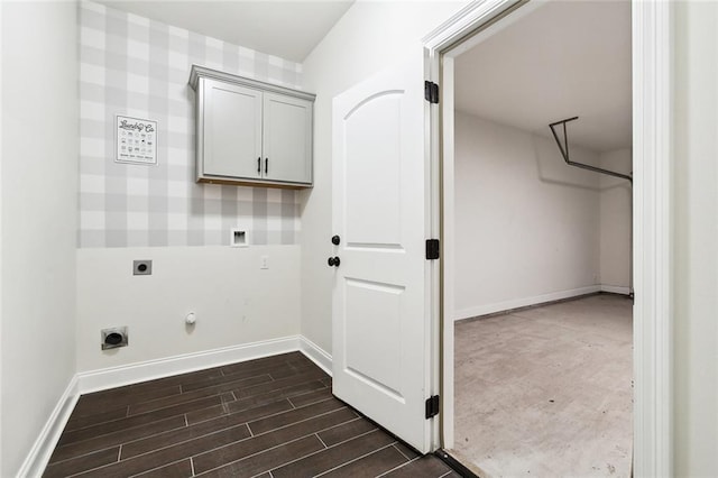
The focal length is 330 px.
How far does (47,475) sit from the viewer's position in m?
1.43

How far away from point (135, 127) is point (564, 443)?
331 cm

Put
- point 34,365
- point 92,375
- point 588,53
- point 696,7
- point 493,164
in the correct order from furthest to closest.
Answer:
point 493,164, point 588,53, point 92,375, point 34,365, point 696,7

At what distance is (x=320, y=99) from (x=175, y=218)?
58.5 inches

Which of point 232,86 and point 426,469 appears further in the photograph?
point 232,86

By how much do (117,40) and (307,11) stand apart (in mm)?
1356

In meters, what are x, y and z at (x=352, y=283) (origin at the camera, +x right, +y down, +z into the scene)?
(-0.04, 0.27, 2.00)

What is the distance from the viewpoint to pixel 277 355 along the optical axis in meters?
2.88

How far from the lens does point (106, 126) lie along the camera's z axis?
225cm

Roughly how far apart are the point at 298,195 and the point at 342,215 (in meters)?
1.06

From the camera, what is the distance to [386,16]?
193 centimetres

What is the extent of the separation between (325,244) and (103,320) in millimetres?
1625

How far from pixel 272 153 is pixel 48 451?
2139 millimetres

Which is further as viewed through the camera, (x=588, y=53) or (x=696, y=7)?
(x=588, y=53)

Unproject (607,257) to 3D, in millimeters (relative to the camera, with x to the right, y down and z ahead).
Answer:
(4563, 340, 5977)

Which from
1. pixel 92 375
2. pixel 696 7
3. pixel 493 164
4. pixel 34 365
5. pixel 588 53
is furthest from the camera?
pixel 493 164

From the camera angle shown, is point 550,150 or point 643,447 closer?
point 643,447

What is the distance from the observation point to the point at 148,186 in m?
2.38

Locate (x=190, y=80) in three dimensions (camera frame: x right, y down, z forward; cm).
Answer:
(-128, -120, 246)

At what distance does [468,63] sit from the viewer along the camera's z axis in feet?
9.53

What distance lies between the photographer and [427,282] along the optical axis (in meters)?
1.58

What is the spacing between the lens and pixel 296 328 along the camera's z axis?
3012 mm

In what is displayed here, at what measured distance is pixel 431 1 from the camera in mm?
1606
